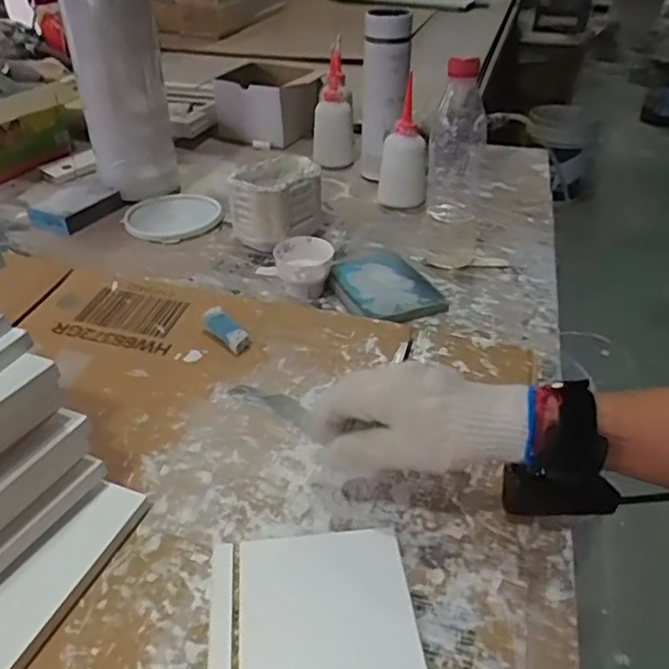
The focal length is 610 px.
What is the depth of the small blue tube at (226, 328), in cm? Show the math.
Edge pixels: (205, 311), (246, 348)
Actual span ≈ 5.3 cm
Apparent span = √((246 − 205)² + (348 − 311)²) = 55 px
Depth = focal length × actual span ÷ apparent span = 610 × 5.3 ÷ 55 = 58.8 cm
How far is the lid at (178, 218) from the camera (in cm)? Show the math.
Edge pixels: (124, 228), (222, 209)
Actual span ≈ 13.3 cm
Apparent span = √((222 − 124)² + (228 − 209)²) = 100 px
Depth = focal length × actual span ÷ apparent span = 610 × 13.3 ÷ 100 = 81.1 cm
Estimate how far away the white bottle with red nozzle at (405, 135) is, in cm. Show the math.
Edge pixels: (410, 71), (409, 209)
Actual span ≈ 18.7 cm
Apparent span = √((410 − 409)² + (209 − 71)²) = 138 px
Depth = focal length × actual span ÷ apparent span = 610 × 18.7 ÷ 138 = 82.7 cm
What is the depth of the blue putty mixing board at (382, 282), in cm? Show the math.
Edge pixels: (335, 294), (442, 294)
Actual span ≈ 11.7 cm
Apparent span = 442 − 335 = 107 px
Depth = focal length × actual span ÷ apparent span = 610 × 11.7 ÷ 107 = 66.7 cm
